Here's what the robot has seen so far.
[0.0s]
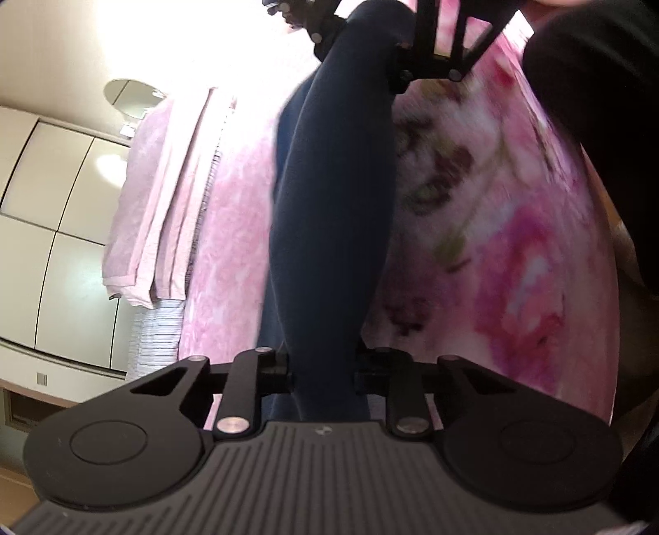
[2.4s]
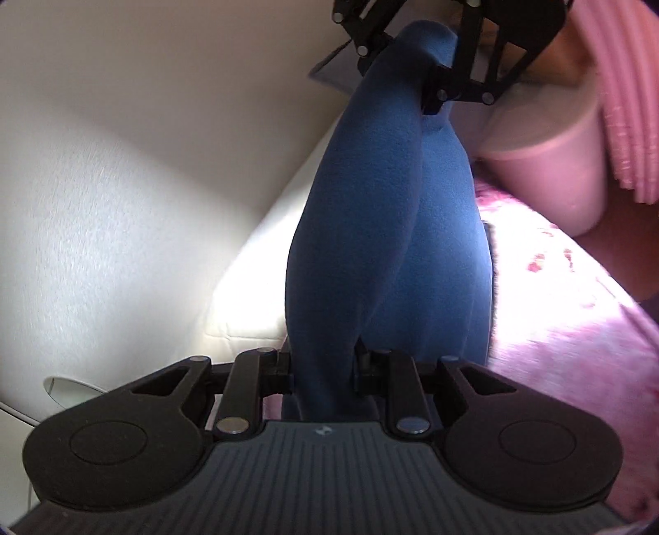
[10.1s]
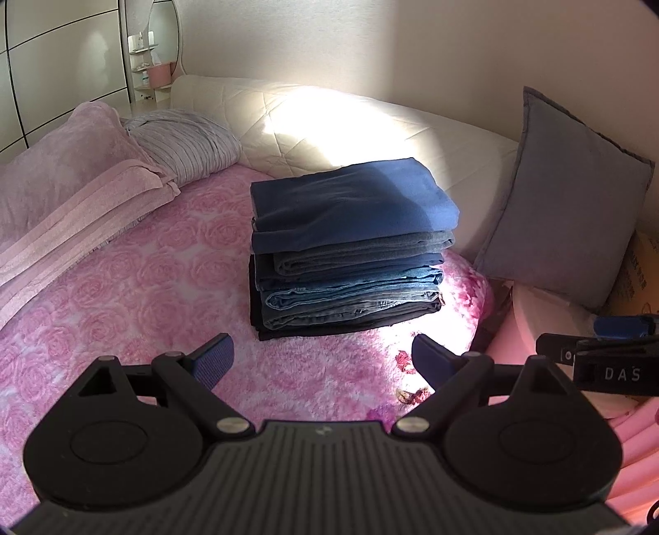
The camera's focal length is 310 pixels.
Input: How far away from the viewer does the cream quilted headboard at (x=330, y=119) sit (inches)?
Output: 30.5
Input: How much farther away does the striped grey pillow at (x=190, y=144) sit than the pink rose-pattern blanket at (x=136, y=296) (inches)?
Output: 9.9
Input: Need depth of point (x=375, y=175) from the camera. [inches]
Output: 21.1
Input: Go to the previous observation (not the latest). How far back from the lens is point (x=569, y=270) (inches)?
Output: 15.4
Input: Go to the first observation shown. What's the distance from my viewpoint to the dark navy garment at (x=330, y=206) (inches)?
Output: 4.6
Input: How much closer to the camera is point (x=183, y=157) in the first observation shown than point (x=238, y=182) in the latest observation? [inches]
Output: 5.1
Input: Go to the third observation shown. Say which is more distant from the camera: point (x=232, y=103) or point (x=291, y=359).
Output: point (x=232, y=103)
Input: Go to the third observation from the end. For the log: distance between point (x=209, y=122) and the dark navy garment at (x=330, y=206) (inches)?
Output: 36.0
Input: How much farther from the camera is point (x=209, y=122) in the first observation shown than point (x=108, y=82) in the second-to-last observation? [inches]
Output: 12.2
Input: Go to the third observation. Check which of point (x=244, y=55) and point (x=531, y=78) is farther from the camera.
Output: point (x=244, y=55)
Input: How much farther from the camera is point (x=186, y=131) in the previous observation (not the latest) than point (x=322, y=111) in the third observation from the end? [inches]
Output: 22.5
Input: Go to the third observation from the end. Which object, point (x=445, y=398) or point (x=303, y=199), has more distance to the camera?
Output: point (x=303, y=199)
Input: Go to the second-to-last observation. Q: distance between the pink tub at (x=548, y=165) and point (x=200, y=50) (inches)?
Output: 35.3
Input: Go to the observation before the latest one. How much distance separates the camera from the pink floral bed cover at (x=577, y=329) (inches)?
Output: 13.4
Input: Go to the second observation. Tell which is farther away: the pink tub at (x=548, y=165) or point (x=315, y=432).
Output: pink tub at (x=548, y=165)
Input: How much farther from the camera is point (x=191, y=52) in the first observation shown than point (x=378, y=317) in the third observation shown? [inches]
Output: 26.3
